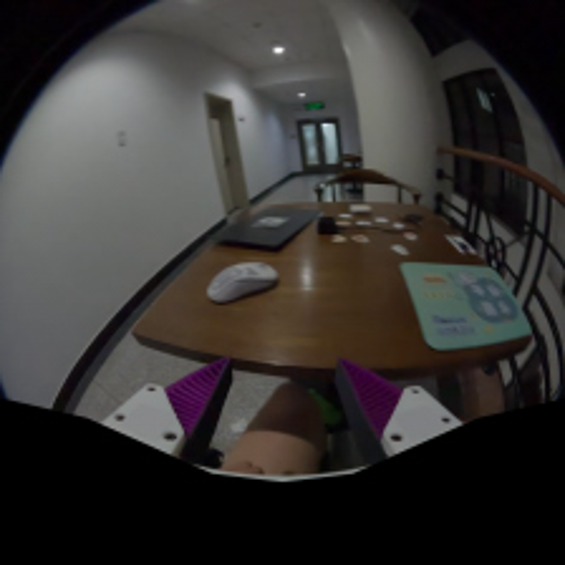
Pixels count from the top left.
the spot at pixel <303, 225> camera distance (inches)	21.6
